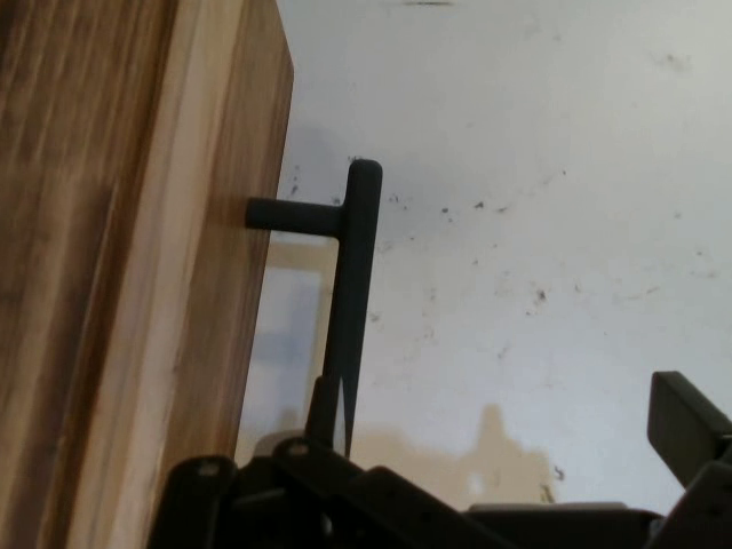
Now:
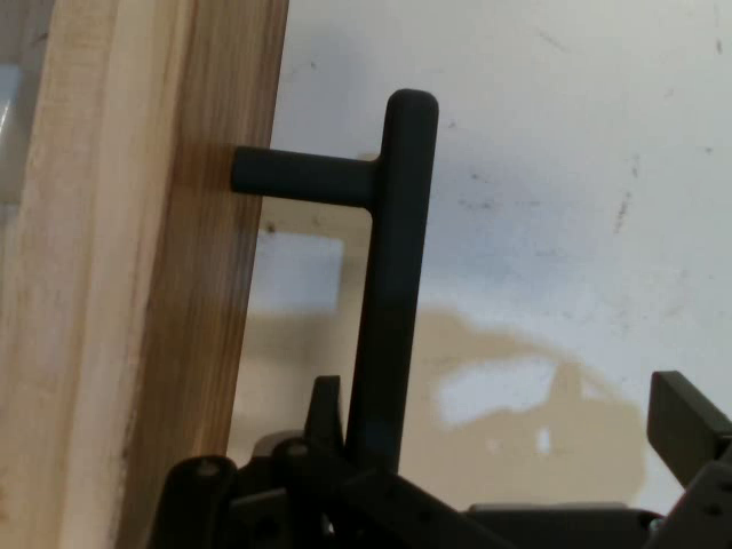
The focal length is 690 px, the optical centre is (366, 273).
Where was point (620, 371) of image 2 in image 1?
out of view
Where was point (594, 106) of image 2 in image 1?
out of view
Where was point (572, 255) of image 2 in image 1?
out of view
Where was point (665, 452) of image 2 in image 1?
on the gripper
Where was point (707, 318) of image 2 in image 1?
out of view
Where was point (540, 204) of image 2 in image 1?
out of view
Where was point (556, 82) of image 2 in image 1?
out of view
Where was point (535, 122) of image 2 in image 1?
out of view
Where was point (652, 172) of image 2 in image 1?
out of view
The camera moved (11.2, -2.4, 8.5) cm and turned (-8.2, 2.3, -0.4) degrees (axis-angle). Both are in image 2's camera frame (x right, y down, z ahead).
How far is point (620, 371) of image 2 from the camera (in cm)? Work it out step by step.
In image 1: out of view, so can't triangulate
Depth by eye ≈ 25.3 cm
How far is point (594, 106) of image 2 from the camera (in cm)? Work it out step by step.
In image 1: out of view, so can't triangulate
Depth by eye ≈ 26.4 cm
